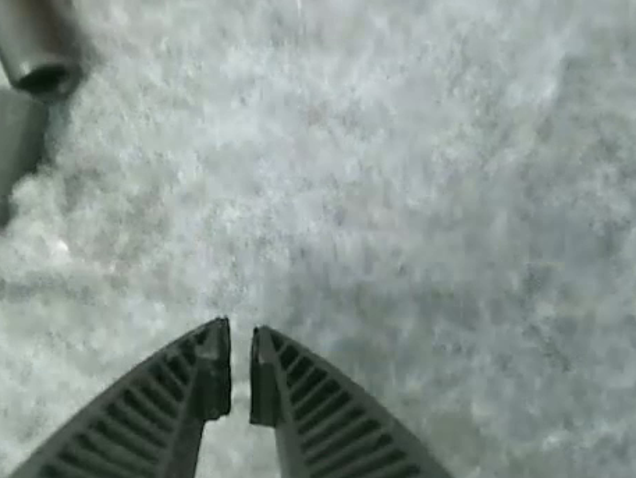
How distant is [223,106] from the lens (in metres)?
0.160

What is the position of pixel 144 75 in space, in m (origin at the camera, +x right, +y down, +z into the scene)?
(-0.046, -0.043, 0.163)

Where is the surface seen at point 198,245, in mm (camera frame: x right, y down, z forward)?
(-30, 2, 154)

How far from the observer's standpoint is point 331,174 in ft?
0.510

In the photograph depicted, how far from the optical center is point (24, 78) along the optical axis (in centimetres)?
16.0

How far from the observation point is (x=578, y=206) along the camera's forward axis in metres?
0.150

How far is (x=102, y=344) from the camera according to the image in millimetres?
150

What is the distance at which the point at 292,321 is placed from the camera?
0.150 m

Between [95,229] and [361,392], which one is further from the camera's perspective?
[95,229]

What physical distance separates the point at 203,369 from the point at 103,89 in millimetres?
87

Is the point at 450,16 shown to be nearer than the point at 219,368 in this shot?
No

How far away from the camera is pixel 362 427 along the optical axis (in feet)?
0.333

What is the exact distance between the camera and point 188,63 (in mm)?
163

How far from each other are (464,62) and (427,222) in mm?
41

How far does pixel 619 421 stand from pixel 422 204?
0.063 m

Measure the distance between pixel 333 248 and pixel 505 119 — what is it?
51 mm

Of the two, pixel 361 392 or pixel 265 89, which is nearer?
pixel 361 392

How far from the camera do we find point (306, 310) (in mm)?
150

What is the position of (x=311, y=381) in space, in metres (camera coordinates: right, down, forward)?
(-0.001, 0.026, 0.115)

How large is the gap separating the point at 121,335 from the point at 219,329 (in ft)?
0.129

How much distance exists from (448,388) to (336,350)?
0.026 metres
